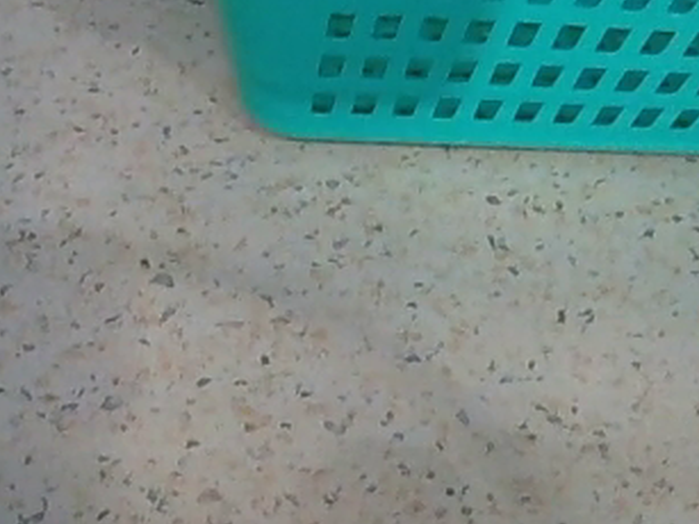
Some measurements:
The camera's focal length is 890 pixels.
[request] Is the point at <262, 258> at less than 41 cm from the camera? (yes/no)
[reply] yes
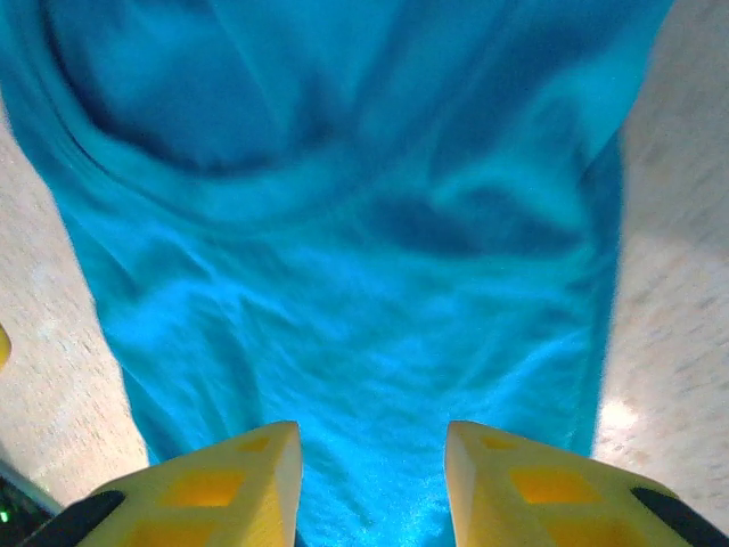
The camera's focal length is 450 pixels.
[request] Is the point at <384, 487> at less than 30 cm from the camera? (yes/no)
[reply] yes
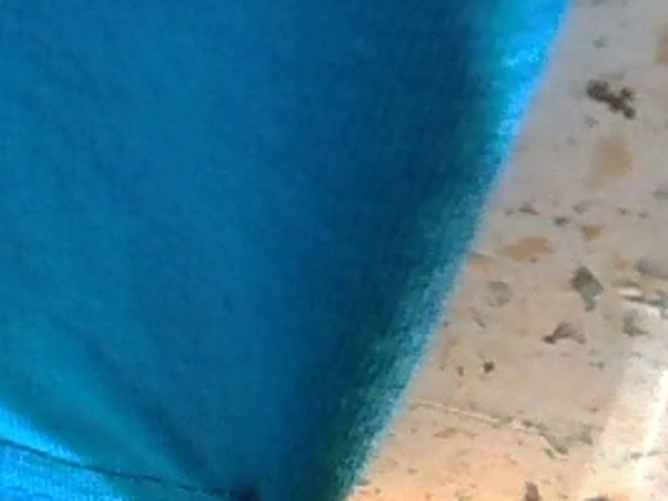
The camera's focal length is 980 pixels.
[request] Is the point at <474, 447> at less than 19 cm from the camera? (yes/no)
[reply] yes
